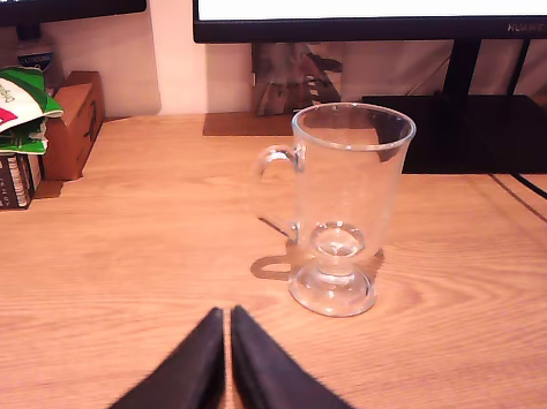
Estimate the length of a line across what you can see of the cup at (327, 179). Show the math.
True size ≈ 12.5 cm
Endpoints: (299, 301), (346, 102)
Size in pixels = sqrt((346 - 299)^2 + (301 - 102)^2) = 204 px
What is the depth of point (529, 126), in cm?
53.9
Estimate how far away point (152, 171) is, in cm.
48.1
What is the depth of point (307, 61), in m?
0.575
